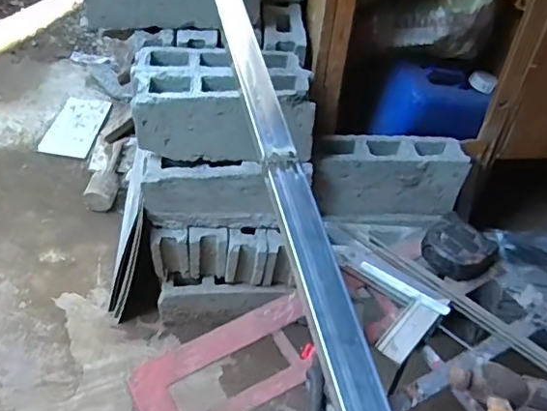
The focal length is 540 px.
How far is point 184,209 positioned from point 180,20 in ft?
1.470

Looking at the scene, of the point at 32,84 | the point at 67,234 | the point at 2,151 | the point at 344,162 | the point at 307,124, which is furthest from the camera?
the point at 32,84

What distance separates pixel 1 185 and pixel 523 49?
1712 millimetres

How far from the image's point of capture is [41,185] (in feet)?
6.340

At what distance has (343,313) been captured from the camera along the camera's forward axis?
62.6 centimetres

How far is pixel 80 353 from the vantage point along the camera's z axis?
60.10 inches

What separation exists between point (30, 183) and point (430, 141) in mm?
1397

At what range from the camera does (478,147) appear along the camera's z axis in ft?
4.722

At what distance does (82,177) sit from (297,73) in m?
1.102

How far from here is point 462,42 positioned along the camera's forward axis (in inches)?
51.93

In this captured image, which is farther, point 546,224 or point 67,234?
point 546,224

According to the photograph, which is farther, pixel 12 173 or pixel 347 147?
pixel 12 173

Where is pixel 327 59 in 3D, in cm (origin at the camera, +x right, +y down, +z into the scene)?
(11.9, -33.0, 123.7)

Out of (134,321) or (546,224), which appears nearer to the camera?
(134,321)

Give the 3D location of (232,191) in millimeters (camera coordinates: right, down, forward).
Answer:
(-99, -32, 1280)

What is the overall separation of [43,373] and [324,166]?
968 millimetres

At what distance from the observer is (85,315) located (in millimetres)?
1613

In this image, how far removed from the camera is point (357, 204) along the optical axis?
1.428m

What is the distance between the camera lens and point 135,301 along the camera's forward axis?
5.248ft

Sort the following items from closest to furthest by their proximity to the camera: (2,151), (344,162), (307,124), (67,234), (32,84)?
(307,124) < (344,162) < (67,234) < (2,151) < (32,84)

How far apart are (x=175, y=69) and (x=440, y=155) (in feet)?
2.171

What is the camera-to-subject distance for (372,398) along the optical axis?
56.6cm

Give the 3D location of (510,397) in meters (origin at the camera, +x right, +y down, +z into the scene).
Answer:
(0.224, 0.183, 0.548)
